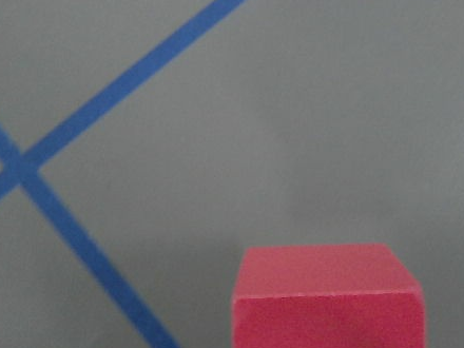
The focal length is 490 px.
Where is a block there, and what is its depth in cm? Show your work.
Position in the image: (328, 316)
Opposite edges: (233, 315), (423, 315)
Size in pixels = 423 − 233 = 190 px
Real size ≈ 4.9 cm
Depth = focal length × real size / size in pixels = 490 × 4.9 / 190 = 12.6 cm
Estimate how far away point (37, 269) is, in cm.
22.8
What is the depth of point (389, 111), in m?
0.25
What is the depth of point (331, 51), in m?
0.25
